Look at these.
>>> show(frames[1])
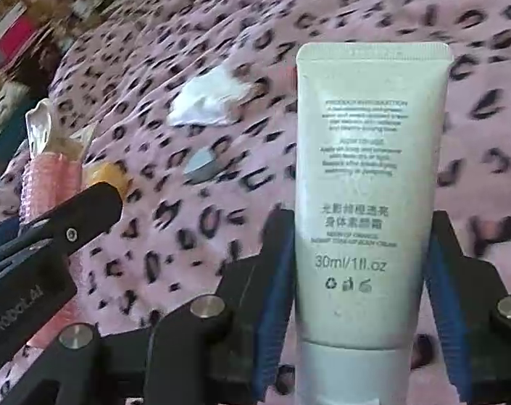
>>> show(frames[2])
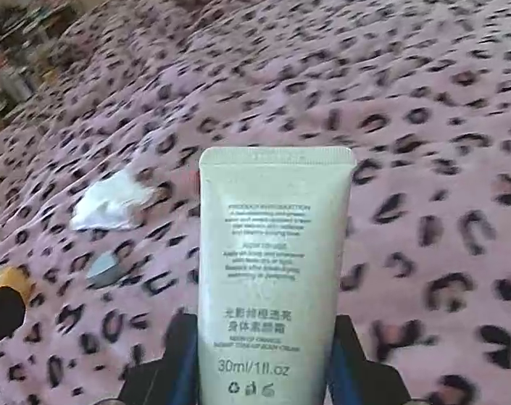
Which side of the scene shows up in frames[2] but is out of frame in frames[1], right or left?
Right
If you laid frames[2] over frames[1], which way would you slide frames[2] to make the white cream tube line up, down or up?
Up
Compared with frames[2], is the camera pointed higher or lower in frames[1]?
Lower
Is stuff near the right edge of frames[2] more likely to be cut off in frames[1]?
Yes
